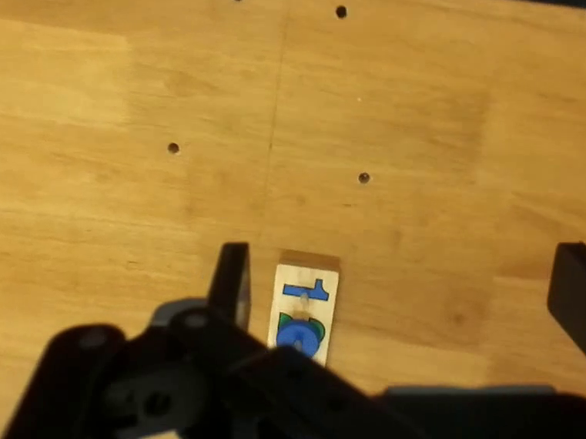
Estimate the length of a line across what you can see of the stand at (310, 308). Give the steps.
Physical size ≈ 5.2 cm
Endpoints: (271, 302), (333, 312)
Size in the image = √((333 − 271)² + (312 − 302)²) = 63 px
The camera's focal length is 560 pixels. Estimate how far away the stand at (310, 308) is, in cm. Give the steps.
Distance = focal length × physical size ÷ size in the image = 560 × 5.2 ÷ 63 = 46.2 cm
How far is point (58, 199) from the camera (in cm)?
48.2
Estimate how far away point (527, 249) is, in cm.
45.5
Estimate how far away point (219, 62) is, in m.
0.437
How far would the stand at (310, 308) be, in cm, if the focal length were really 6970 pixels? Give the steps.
Distance = focal length × physical size ÷ size in the image = 6970 × 5.2 ÷ 63 = 575.3 cm
